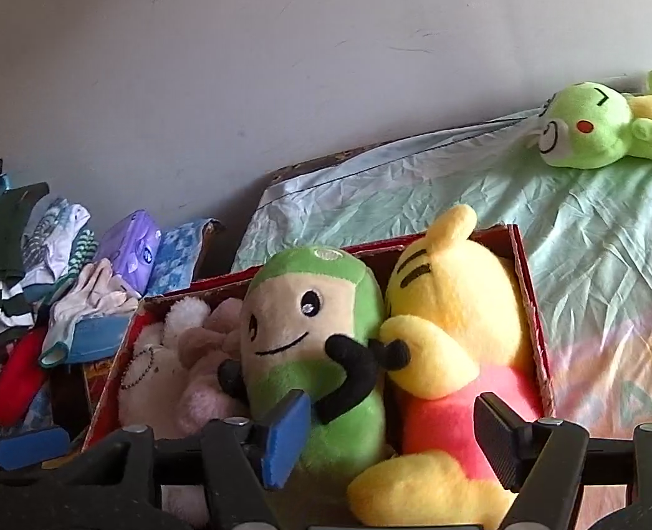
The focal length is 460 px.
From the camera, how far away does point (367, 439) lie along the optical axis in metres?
0.180

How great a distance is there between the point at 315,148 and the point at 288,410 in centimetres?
60.7

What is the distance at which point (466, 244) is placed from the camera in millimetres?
225

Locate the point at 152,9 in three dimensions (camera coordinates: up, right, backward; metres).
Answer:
(0.361, -0.259, -0.559)

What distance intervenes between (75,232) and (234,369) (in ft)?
2.081

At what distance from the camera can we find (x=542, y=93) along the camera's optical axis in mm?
561

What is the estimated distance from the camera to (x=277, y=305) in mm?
210

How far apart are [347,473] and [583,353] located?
228 mm

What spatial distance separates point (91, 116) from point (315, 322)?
2.262 feet

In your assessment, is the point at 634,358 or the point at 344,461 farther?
the point at 634,358

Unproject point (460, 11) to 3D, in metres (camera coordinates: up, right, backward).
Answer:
(0.324, 0.159, -0.510)

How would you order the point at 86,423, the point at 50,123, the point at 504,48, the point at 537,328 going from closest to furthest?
the point at 537,328, the point at 86,423, the point at 504,48, the point at 50,123

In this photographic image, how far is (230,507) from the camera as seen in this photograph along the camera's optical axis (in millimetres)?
64

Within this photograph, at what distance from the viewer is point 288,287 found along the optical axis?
0.213 m

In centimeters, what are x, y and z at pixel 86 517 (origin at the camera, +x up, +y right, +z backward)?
(-3.7, -3.8, -5.6)

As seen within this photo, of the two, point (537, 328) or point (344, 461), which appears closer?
point (344, 461)

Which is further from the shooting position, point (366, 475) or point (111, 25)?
point (111, 25)

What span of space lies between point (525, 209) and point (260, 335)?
0.337 metres

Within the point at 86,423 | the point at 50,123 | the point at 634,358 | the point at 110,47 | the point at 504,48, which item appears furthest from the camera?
the point at 50,123

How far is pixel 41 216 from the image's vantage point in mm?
653

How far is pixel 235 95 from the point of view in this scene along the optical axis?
643 millimetres

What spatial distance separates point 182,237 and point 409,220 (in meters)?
0.366

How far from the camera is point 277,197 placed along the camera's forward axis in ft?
2.090
